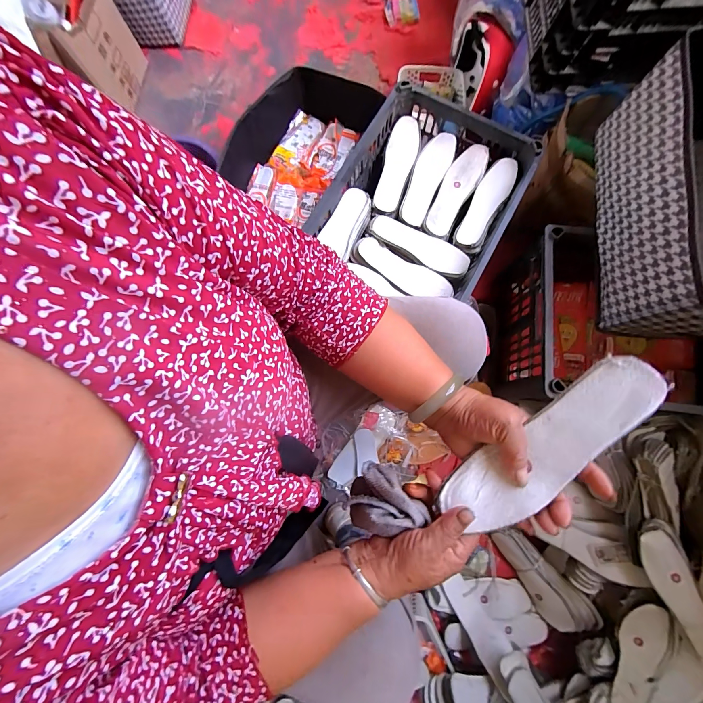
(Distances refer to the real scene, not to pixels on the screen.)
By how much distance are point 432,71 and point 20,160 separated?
1.134 meters

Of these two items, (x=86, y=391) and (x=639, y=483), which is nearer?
(x=86, y=391)

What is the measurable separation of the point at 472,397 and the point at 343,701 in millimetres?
319

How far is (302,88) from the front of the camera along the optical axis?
2.785 feet

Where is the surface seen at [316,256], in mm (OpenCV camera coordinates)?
(-35, -97, 320)

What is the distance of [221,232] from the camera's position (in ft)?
0.721

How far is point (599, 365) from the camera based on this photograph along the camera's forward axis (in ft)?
0.894

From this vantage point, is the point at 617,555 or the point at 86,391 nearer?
the point at 86,391

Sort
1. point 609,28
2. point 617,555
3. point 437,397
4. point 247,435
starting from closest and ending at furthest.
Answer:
1. point 247,435
2. point 437,397
3. point 609,28
4. point 617,555

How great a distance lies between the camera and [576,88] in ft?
2.156

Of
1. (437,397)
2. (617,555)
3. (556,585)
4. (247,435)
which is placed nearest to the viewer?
(247,435)

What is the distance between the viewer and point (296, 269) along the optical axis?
0.971ft

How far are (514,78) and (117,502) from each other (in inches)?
42.41

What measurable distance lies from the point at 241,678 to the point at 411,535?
0.604ft

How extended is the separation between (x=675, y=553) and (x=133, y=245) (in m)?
0.934

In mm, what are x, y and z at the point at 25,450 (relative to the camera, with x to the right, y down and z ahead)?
(-143, 43, 139)

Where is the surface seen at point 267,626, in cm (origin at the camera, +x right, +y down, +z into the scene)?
(-7.5, 24.8, 28.4)

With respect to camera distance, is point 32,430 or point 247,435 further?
point 247,435

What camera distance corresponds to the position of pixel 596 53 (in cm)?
58.4

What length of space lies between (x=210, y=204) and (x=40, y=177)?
0.085m

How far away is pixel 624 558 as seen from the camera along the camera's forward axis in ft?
2.057

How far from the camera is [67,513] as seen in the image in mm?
157

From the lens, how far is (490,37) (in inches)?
32.16
